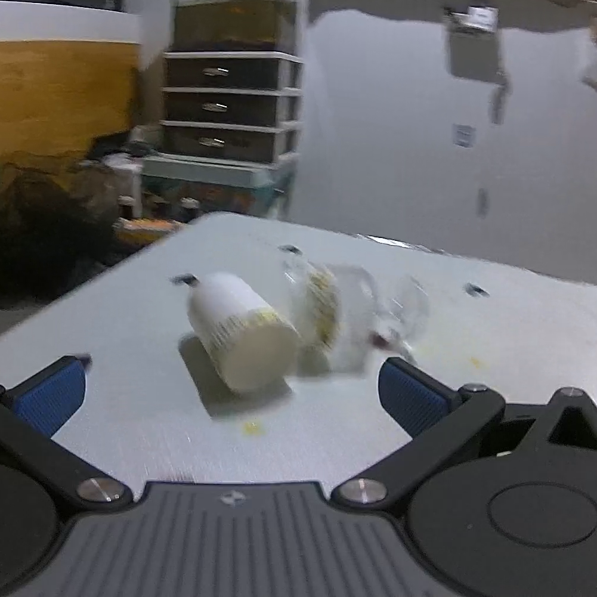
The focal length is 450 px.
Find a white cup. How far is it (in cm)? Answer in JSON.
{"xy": [242, 339], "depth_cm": 29.2}
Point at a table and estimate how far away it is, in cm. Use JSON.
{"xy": [500, 316], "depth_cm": 41.6}
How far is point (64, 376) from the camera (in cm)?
11.8
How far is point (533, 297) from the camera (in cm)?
45.6
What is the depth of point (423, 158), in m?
1.06
